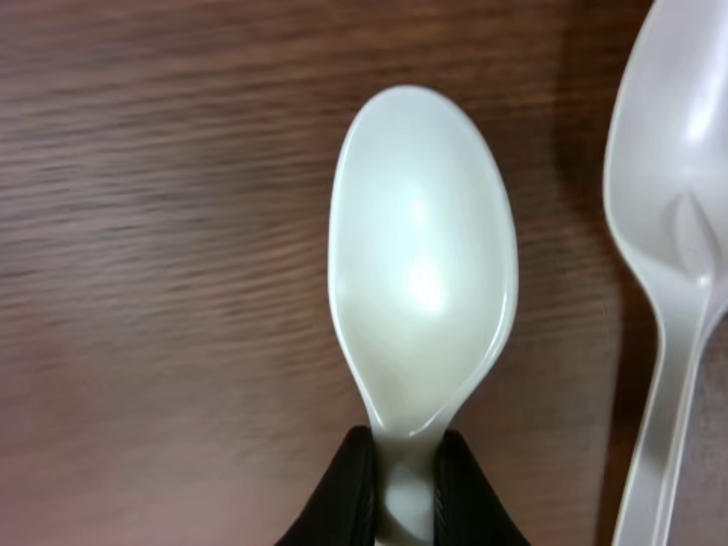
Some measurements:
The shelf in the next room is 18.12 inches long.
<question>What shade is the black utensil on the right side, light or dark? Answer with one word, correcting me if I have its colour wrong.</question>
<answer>White</answer>
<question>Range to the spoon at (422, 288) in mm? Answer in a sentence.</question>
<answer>The camera sees the spoon at (422, 288) at a depth of 90 mm.</answer>
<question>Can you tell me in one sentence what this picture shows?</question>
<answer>A pale, glossy spoon is held between dark gripper fingers above a brown wood-grain surface, with another pale plastic utensil to its right.</answer>
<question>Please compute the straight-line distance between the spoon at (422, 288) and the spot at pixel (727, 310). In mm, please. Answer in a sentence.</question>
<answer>From the spoon at (422, 288) to the spot at pixel (727, 310) it is 60 mm.</answer>
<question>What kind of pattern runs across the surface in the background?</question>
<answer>It has a streaky wood-grain pattern.</answer>
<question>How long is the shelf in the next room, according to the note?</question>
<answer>18.12 inches</answer>
